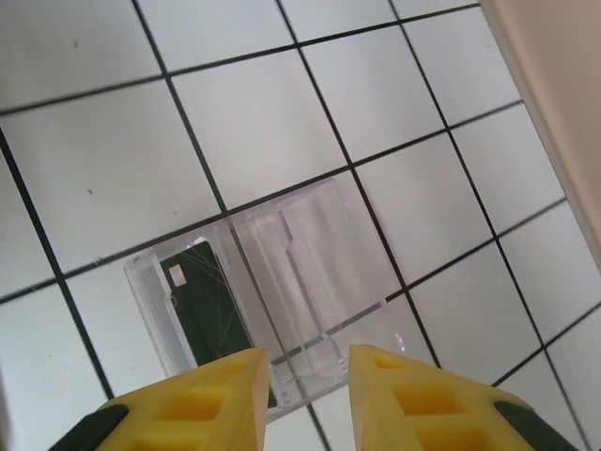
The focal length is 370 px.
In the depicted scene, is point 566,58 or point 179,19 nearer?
point 179,19

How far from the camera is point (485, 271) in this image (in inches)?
11.82

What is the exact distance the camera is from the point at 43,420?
0.19 metres

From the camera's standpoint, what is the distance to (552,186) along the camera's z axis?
1.117 ft

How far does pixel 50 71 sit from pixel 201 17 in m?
0.10

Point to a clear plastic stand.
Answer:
(300, 255)

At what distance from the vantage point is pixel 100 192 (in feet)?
0.72

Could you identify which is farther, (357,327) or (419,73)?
(419,73)

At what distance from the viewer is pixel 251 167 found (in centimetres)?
25.1

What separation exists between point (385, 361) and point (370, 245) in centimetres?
19.5

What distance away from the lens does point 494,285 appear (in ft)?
0.99

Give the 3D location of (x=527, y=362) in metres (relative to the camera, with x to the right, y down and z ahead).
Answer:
(0.186, 0.108, 0.300)

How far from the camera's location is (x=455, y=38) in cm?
33.0

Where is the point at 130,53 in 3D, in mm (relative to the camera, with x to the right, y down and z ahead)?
(-110, -114, 237)

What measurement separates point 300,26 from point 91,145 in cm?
17.3

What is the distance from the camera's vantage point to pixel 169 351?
21.6 centimetres

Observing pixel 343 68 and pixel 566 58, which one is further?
pixel 566 58

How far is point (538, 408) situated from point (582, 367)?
2.42 inches
